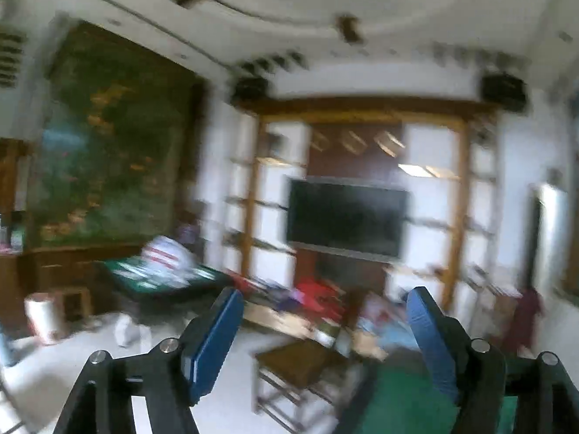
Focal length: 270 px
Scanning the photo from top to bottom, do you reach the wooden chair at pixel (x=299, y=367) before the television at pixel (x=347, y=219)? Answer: no
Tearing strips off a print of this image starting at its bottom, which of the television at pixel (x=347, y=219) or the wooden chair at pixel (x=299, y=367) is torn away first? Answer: the wooden chair
